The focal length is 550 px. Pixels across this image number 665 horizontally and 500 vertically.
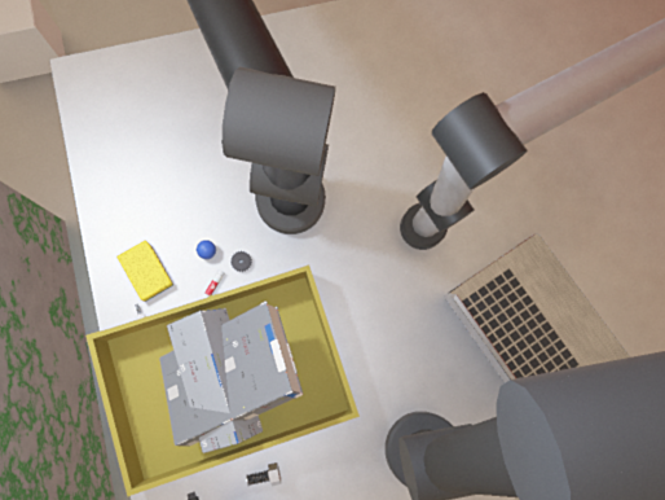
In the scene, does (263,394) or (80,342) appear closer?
(263,394)

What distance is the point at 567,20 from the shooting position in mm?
1129

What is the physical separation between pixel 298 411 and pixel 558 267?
1.753ft

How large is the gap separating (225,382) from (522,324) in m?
0.53

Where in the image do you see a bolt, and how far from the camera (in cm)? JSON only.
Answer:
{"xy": [265, 476], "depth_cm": 89.2}

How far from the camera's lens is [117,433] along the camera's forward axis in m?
0.84

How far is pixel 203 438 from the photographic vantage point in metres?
0.83

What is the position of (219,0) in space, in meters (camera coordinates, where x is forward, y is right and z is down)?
(0.637, -0.131, -0.287)

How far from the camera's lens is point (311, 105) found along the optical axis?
21.90 inches

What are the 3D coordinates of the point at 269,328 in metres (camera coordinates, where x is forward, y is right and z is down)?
(0.828, -0.096, 0.120)

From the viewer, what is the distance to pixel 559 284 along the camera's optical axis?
1.00m

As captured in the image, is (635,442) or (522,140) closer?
(635,442)

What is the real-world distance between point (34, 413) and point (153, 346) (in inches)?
25.75

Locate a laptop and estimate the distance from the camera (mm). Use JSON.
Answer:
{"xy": [532, 315], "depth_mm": 988}

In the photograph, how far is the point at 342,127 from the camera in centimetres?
105.1

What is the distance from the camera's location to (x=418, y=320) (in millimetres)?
985

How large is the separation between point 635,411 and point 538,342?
0.69 m

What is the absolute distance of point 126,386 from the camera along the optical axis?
0.92m

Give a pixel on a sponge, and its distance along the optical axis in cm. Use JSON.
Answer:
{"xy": [144, 271], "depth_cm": 94.6}

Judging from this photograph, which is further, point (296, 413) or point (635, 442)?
point (296, 413)
